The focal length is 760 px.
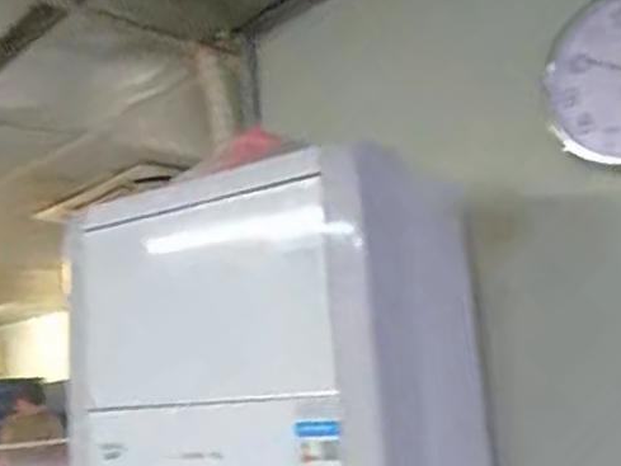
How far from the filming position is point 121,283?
1499 millimetres

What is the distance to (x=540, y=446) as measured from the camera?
129.4cm

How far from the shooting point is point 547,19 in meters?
1.317

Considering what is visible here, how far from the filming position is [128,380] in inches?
66.96

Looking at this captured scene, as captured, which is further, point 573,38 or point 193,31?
point 193,31

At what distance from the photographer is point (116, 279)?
1.479m

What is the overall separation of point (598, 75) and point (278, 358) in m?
0.923

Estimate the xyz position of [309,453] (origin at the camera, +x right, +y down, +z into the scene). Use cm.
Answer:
(-0.2, 28.9, 98.2)

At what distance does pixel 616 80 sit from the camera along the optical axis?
4.118ft

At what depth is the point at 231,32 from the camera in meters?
2.044

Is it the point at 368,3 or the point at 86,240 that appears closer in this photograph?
the point at 86,240

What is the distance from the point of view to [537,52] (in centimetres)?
135.7

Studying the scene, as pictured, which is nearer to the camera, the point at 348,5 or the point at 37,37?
the point at 348,5

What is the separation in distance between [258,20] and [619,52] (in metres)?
0.903

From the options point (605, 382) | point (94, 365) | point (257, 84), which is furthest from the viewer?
point (257, 84)

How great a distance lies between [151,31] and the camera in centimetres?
205.9

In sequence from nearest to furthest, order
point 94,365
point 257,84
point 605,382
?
point 605,382 → point 94,365 → point 257,84

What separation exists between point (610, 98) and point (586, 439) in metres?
0.562

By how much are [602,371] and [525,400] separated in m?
0.138

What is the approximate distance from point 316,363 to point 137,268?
524 millimetres

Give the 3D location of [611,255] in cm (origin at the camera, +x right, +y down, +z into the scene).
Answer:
(49.4, 3.8, 125.5)

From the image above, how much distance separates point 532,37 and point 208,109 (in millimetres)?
1459

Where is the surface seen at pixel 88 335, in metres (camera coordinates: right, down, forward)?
(-0.480, 0.222, 1.618)
